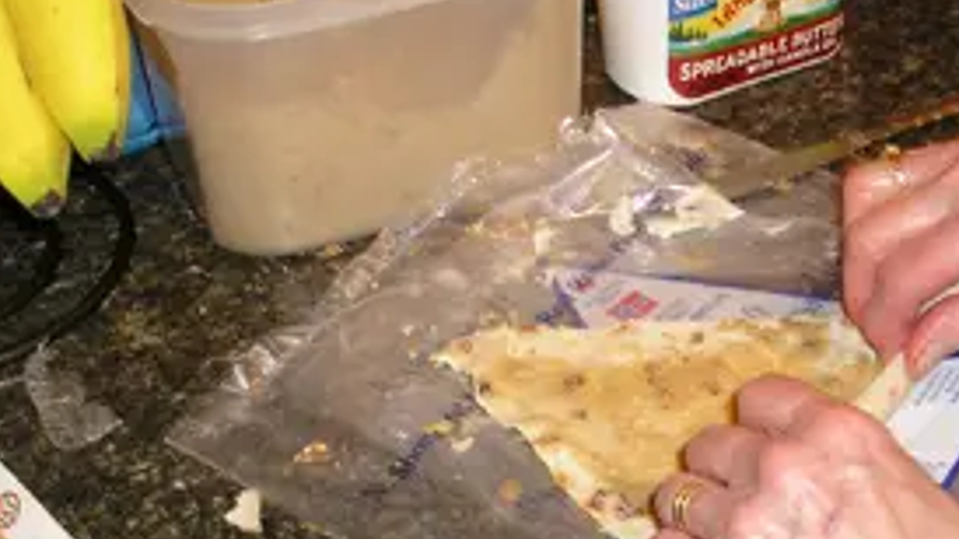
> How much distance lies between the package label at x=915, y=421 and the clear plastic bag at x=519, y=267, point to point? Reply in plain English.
Roughly 18.8 centimeters in a straight line.
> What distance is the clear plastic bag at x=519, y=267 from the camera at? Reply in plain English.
I'd estimate 104.5 centimeters.
